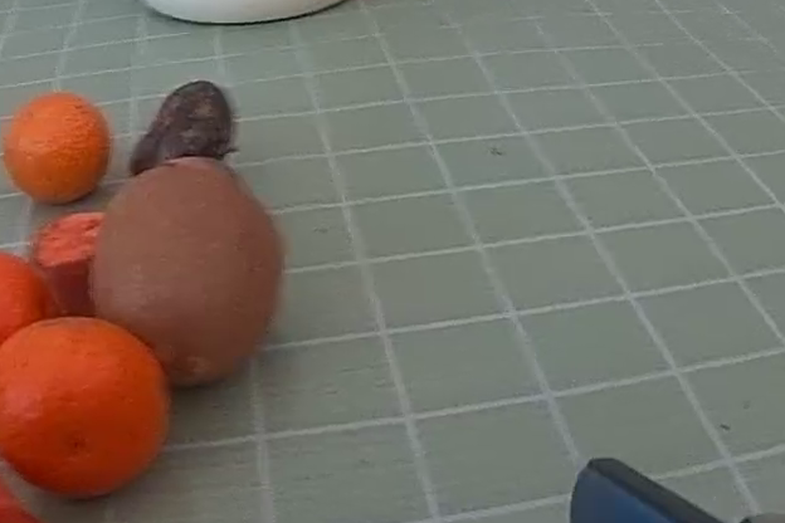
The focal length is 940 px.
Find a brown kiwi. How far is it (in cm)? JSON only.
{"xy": [184, 267], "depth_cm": 22.7}
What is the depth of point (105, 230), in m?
0.243
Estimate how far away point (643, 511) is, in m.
0.105
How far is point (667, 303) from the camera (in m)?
0.254
